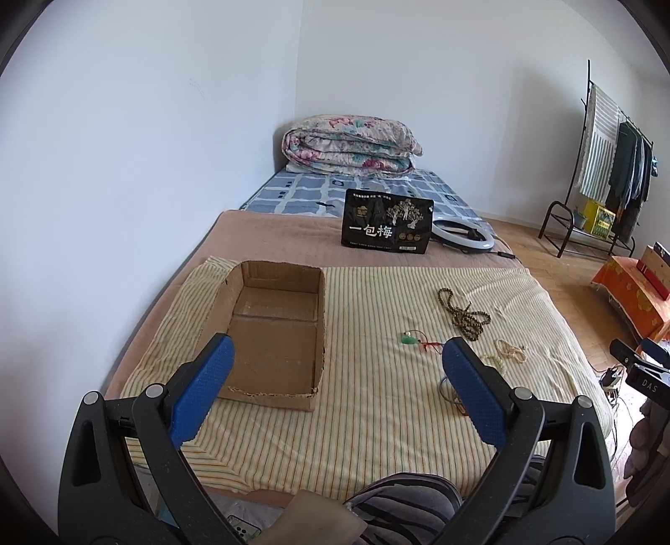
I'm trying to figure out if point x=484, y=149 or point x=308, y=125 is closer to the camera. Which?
point x=308, y=125
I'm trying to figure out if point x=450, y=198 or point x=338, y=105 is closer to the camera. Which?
point x=450, y=198
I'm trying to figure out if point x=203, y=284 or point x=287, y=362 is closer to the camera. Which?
point x=287, y=362
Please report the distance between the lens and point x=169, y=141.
about 17 in
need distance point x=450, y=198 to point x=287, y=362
about 47 in
